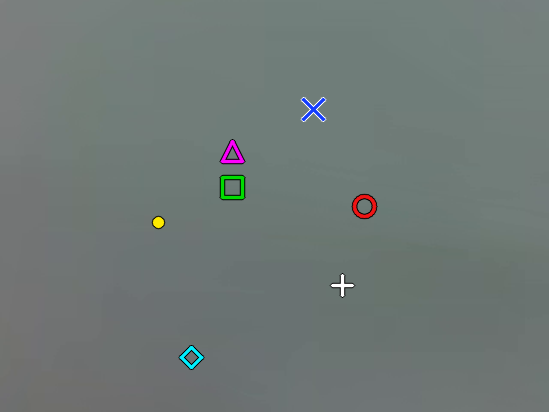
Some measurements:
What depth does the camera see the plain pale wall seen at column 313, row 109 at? Roughly 0.524 m
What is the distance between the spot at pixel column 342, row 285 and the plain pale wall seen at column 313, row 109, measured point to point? Roughly 0.089 m
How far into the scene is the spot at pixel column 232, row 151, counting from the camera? Roughly 0.538 m
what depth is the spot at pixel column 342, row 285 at Roughly 0.523 m
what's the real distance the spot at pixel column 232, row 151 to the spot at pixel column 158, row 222 Roughly 0.056 m
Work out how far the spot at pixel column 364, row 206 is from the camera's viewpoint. Roughly 0.518 m
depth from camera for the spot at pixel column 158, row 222 Roughly 0.552 m
